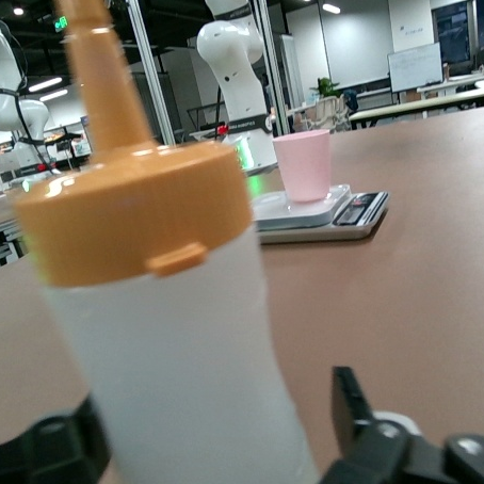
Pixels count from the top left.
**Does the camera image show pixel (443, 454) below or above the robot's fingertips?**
below

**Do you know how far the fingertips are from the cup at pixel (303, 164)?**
approx. 0.381 m

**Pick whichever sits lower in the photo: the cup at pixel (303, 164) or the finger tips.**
the finger tips

